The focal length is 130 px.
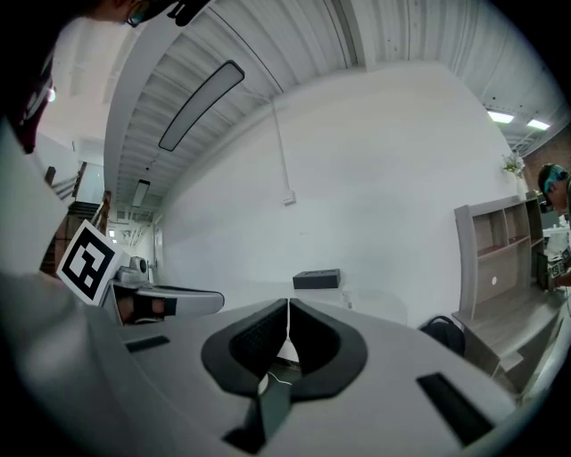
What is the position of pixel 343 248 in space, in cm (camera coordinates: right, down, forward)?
(32.5, 9.9, 74.9)

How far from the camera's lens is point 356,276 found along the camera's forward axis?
0.70 meters

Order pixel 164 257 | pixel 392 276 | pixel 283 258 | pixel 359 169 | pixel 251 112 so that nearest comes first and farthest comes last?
pixel 392 276 < pixel 359 169 < pixel 283 258 < pixel 251 112 < pixel 164 257

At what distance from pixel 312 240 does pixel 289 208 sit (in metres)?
0.27

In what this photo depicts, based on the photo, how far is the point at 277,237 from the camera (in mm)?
949

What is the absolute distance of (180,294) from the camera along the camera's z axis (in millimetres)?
110

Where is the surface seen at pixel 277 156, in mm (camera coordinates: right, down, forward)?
(-82, -602, 1001)

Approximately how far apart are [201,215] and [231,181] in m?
0.60

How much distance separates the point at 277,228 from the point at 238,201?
1.591ft

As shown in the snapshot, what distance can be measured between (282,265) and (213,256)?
0.80m

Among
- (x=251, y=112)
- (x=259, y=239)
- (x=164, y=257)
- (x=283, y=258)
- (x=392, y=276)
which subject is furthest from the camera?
(x=164, y=257)

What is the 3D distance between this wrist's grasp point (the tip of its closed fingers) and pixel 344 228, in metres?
0.73

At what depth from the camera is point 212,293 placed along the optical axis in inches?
5.73

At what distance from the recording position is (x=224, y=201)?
48.91 inches

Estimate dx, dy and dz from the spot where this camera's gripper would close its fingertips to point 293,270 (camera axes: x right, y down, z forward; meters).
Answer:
(0.046, 0.209, 0.771)

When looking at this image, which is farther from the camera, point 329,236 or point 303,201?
point 303,201

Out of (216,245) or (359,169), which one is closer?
(359,169)

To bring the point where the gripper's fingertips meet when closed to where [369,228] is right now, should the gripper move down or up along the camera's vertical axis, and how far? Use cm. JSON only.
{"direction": "up", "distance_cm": 6.8}

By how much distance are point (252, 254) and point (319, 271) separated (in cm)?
55.0

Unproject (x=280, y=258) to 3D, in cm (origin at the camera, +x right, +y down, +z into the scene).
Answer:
(-4.6, 18.7, 92.6)

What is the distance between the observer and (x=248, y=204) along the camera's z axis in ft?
3.59

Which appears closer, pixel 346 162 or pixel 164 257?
pixel 346 162

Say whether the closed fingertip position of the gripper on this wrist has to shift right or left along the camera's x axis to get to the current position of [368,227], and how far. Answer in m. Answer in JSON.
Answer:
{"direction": "right", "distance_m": 0.466}

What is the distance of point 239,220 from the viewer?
1.13m

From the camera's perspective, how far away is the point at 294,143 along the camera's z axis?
3.075 ft

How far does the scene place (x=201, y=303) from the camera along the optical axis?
0.13 metres

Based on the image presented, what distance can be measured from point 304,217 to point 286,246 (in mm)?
232
